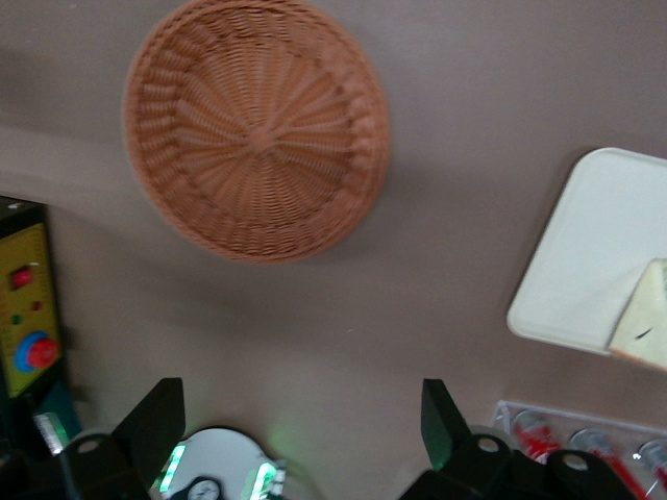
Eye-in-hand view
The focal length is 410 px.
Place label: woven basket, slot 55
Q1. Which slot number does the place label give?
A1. The label gives slot 55.

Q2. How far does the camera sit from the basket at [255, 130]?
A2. About 480 mm.

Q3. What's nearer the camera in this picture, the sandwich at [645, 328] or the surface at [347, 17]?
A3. The surface at [347, 17].

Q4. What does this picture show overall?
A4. A round woven basket, a white tray holding a pale wedge, a yellow control box and a clear container of red-labelled items sit on a plain surface, with dark gripper parts along the bottom edge.

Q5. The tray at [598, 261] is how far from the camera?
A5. About 520 mm.

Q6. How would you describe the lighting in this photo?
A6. Dim, with soft shadows

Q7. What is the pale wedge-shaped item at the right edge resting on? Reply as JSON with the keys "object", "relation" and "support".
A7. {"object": "pale wedge-shaped item", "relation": "on", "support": "white tray"}

